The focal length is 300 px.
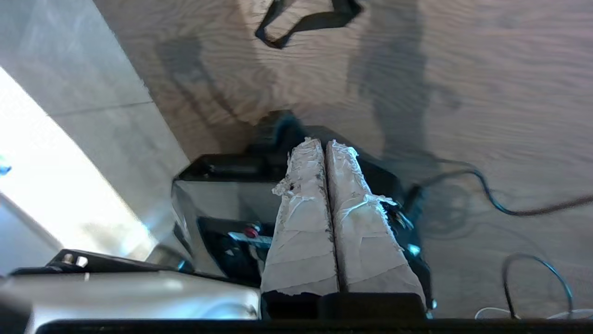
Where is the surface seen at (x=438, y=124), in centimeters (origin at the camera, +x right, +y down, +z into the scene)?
(26.2, -8.4, 55.8)

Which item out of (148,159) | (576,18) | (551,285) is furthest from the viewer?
(148,159)

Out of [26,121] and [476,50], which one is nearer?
[476,50]

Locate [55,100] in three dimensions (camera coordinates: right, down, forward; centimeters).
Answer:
(-79.2, -22.5, 97.2)

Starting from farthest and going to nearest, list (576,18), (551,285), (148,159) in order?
(148,159) → (551,285) → (576,18)

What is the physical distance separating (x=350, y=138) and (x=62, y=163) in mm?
1254

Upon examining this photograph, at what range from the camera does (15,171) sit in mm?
1516

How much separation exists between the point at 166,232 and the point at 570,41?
4.641 ft

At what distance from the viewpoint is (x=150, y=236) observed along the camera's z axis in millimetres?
1434

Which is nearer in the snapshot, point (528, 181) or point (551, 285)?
point (528, 181)

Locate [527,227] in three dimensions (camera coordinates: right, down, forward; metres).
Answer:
(0.489, 0.122, 0.631)

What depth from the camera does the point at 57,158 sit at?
1241mm

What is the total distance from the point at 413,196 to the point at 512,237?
24.2 cm

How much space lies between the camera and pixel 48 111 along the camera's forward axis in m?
1.034

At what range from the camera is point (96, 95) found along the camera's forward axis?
0.871 metres

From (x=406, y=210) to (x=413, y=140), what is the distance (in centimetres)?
14.3

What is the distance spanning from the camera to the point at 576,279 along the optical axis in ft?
2.225

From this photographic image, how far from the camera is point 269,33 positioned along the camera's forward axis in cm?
56.2

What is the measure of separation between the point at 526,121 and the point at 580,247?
1.110ft

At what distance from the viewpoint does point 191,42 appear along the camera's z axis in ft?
2.092

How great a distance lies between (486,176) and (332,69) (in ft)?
1.211

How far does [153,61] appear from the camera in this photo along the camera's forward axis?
0.710 m

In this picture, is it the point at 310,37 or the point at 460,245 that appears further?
the point at 460,245
